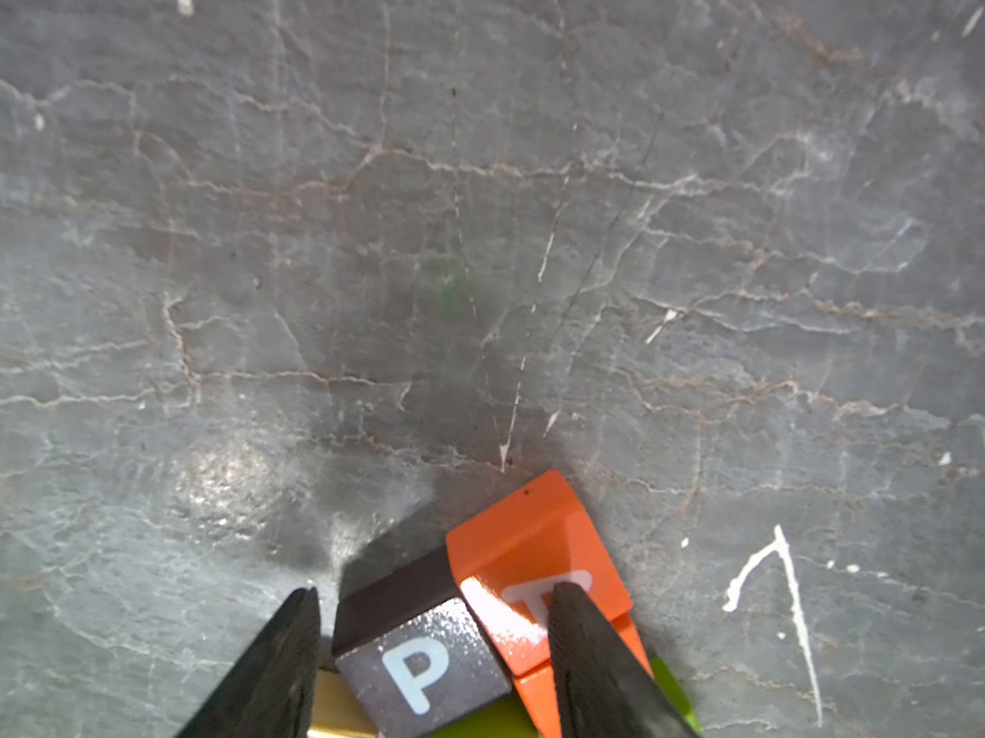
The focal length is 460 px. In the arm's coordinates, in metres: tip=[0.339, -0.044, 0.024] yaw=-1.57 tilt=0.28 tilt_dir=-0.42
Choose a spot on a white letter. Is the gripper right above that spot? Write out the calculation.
White letter: pixel (423, 646)
Going straight down, the gripper lands at: (434, 617)
Offset right in the image ≈ -0.003 m
Offset up in the image ≈ -0.006 m
Image right, in the arm's axes = (cos(yaw), sin(yaw)) = (cos(-1.57), sin(-1.57)) = (0.001, -1.000)
Image up, in the arm's axes = (-sin(yaw), cos(yaw)) = (1.000, 0.001)
Move = offset right × image right + offset up × image up = -0.003 × (0.001, -1.000) + (-0.006) × (1.000, 0.001) = (-0.006, 0.003) m
Target = tip + move = (0.339, -0.044) + (-0.006, 0.003) = (0.333, -0.041) m
Length of the move = √((-0.006)² + 0.003²) = 0.007 m
Lined up (within 0.02 m)? 0.007 < 0.02, so yes
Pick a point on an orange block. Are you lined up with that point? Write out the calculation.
Orange block: pixel (536, 686)
Going straight down, the gripper lands at: (434, 617)
Offset right in the image ≈ 0.023 m
Offset up in the image ≈ -0.019 m
Image right, in the arm's axes = (cos(yaw), sin(yaw)) = (cos(-1.57), sin(-1.57)) = (0.001, -1.000)
Image up, in the arm's axes = (-sin(yaw), cos(yaw)) = (1.000, 0.001)
Move = offset right × image right + offset up × image up = 0.023 × (0.001, -1.000) + (-0.019) × (1.000, 0.001) = (-0.019, -0.023) m
Target = tip + move = (0.339, -0.044) + (-0.019, -0.023) = (0.320, -0.067) m
Length of the move = √((-0.019)² + (-0.023)²) = 0.030 m
Lined up (within 0.02 m)? 0.030 ≥ 0.02, so no
